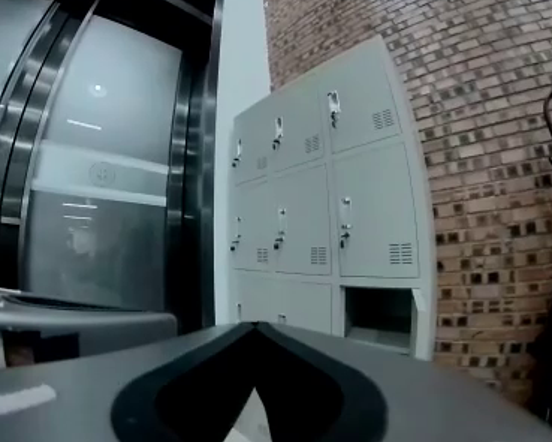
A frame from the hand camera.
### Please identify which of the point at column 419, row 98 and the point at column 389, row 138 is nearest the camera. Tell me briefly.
The point at column 389, row 138, by the look of it.

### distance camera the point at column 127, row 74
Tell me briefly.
About 1.023 meters.

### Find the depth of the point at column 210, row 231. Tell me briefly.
Looks like 1.104 meters.

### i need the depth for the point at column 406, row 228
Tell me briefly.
Looks like 0.633 meters.

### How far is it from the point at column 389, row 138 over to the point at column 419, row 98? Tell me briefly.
About 0.573 meters.

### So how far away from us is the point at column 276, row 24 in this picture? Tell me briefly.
Depth: 1.715 meters.

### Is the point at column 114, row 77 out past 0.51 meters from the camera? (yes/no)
yes

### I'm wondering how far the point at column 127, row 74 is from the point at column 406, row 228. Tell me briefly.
I'd say 1.583 meters.

